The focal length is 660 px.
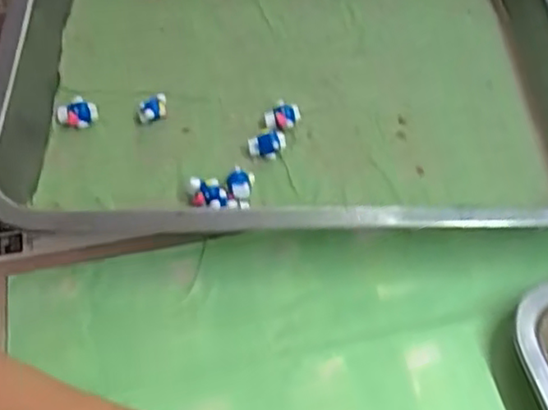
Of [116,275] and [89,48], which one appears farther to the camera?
[89,48]

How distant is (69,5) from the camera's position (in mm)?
492

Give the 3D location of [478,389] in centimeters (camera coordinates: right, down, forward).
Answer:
(9.8, 8.8, 31.5)

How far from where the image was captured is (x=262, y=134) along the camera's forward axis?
0.395 metres

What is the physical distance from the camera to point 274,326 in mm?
330

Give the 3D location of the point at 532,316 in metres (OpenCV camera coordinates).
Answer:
(0.126, 0.054, 0.319)

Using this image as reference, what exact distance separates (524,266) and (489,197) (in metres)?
0.060

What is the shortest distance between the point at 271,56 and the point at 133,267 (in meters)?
0.179

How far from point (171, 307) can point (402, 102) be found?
0.657 feet

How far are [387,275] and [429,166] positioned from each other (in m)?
0.087

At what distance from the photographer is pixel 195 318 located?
33.2 centimetres

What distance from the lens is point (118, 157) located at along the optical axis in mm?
396

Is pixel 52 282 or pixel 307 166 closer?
pixel 52 282

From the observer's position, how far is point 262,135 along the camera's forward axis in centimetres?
39.2

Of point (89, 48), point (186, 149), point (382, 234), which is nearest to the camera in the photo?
point (382, 234)

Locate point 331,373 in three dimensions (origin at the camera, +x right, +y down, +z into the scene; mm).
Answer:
(28, 81, 320)

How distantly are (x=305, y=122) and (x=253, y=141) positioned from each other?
0.039 m

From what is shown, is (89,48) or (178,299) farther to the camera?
(89,48)

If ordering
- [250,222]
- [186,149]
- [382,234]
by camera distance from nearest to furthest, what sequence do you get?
[250,222], [382,234], [186,149]

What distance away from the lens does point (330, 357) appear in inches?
12.75

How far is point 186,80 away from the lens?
0.437m

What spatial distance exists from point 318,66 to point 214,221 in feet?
0.517

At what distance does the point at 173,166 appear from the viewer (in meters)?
0.390
